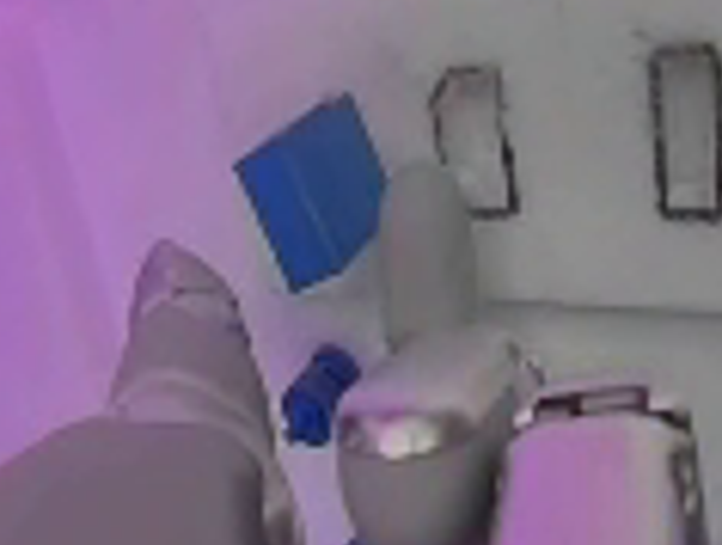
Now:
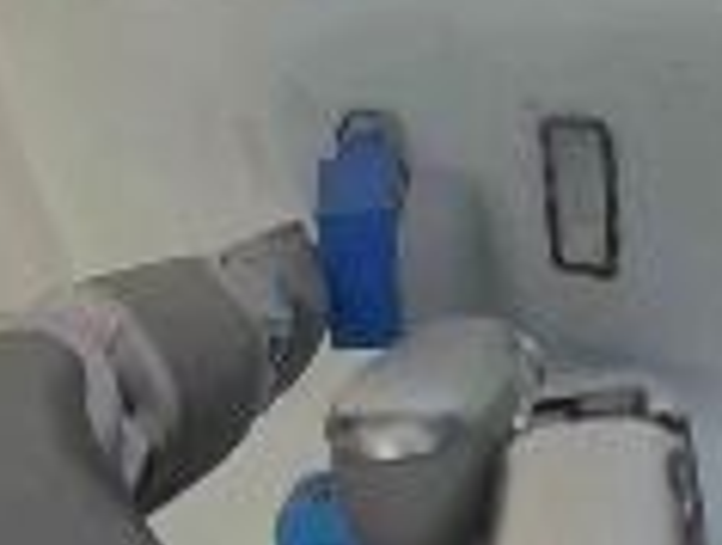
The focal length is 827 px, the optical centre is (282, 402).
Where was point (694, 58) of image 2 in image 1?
out of view
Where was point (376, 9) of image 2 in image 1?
out of view
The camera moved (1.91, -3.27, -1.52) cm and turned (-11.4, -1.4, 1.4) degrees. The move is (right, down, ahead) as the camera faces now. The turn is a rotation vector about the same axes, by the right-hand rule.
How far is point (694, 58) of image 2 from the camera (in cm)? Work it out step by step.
Match in image 1: out of view, so can't triangulate
Depth ≈ 10.2 cm
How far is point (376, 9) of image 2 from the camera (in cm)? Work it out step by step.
Match in image 1: out of view, so can't triangulate
Depth ≈ 12.7 cm
